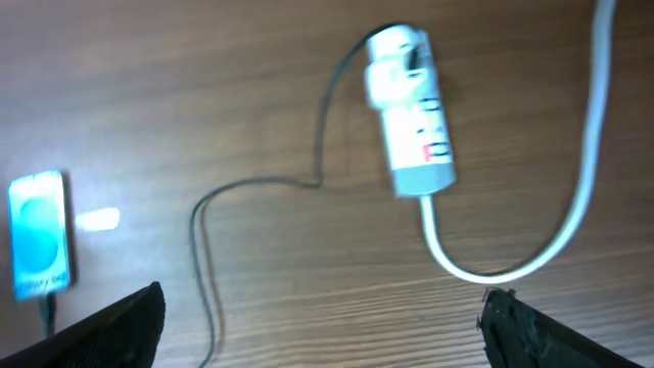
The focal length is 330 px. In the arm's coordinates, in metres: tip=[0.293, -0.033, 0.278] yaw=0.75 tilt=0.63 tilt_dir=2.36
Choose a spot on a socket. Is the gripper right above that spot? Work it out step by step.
Socket: pixel (415, 112)
Going straight down, the gripper lands at: (331, 264)
Error right in the image ≈ 0.095 m
Error up in the image ≈ 0.170 m
Image right, in the arm's axes = (cos(yaw), sin(yaw)) = (cos(0.75), sin(0.75)) = (0.732, 0.682)
Image up, in the arm's axes = (-sin(yaw), cos(yaw)) = (-0.682, 0.732)
Move = error right × image right + error up × image up = 0.095 × (0.732, 0.682) + 0.170 × (-0.682, 0.732) = (-0.046, 0.189) m
New position = tip + move = (0.293, -0.033) + (-0.046, 0.189) = (0.247, 0.156) m
Length of the move = √((-0.046)² + 0.189²) = 0.195 m
Lined up (within 0.02 m)? 0.195 ≥ 0.02, so no
